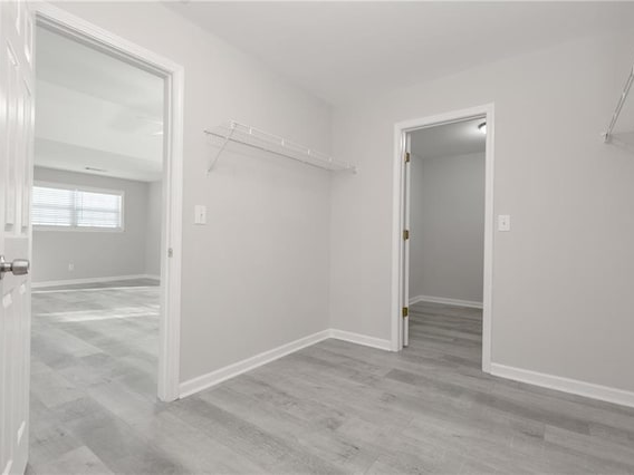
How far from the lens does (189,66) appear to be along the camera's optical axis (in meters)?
2.25

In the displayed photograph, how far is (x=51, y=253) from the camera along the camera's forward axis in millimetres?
7021

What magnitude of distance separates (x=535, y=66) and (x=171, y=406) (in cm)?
339

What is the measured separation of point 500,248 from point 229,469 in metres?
2.30

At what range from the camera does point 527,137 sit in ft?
8.10

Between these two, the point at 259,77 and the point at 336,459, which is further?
the point at 259,77

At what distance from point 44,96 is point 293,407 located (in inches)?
167

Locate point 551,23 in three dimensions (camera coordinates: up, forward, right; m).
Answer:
(1.37, 2.13, 1.51)

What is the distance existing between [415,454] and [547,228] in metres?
1.80

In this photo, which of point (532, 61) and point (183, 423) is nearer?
point (183, 423)

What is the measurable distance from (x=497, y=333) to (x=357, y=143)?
2112mm

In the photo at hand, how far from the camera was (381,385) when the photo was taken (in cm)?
237

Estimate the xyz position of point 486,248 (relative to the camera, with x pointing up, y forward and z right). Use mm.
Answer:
(-85, 2644, 1343)

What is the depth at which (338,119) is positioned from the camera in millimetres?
3519

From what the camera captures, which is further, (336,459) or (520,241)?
(520,241)

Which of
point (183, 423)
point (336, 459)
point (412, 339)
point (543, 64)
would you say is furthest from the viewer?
point (412, 339)

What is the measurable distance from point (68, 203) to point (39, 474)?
7.33 meters

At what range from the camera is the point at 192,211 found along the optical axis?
2.25 metres

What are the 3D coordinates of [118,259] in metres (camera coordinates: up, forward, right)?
(-0.52, 8.16, -4.70)

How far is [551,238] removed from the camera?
2.36 metres

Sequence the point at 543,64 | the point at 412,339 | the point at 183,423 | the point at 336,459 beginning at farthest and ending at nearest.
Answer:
the point at 412,339 > the point at 543,64 > the point at 183,423 > the point at 336,459

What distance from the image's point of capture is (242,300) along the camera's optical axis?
2.62m

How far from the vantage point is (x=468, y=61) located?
261cm
